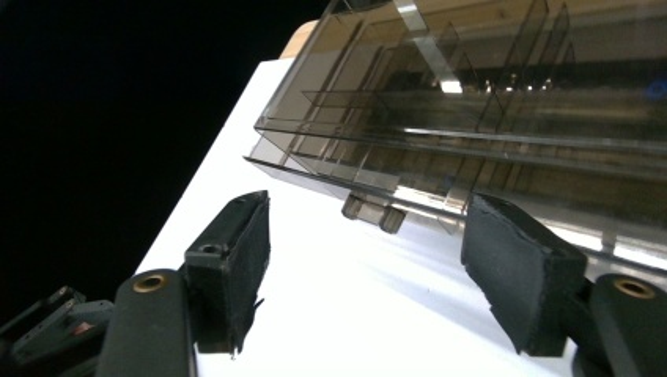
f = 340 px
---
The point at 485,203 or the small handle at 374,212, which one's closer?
the point at 485,203
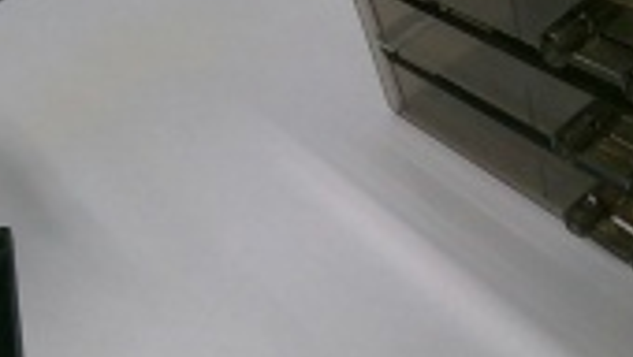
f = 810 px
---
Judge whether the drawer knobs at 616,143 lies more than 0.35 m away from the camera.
no
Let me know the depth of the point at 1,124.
about 0.415 m
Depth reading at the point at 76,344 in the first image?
about 0.275 m
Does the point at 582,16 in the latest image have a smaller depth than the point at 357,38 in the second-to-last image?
yes
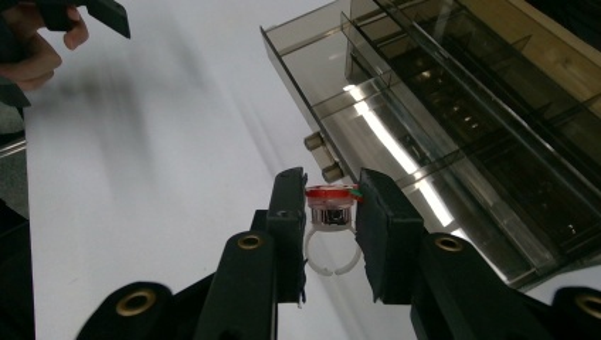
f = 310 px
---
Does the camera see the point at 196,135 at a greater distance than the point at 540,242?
yes
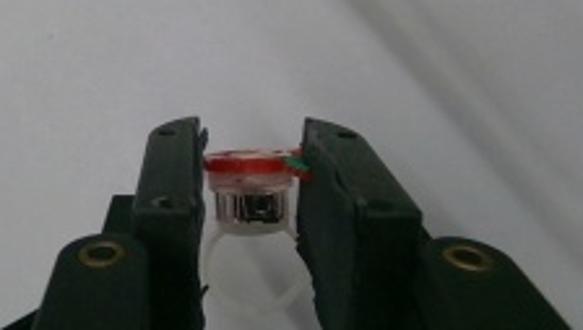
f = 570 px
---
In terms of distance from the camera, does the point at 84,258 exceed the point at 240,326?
no
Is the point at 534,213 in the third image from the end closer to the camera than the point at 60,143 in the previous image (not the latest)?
yes
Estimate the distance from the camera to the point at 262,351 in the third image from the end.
about 0.271 m
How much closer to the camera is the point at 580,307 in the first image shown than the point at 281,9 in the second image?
0.338 m
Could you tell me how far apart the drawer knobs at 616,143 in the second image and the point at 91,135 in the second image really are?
about 0.252 m
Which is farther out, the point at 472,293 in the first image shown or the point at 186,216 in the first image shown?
the point at 186,216 in the first image shown
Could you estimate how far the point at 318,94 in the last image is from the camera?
about 0.155 m
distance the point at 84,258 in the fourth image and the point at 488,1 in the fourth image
about 0.137 m
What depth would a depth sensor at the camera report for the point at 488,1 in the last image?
about 0.163 m
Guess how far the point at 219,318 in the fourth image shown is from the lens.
about 0.136 m
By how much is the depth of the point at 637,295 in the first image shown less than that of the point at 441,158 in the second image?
0.241 m
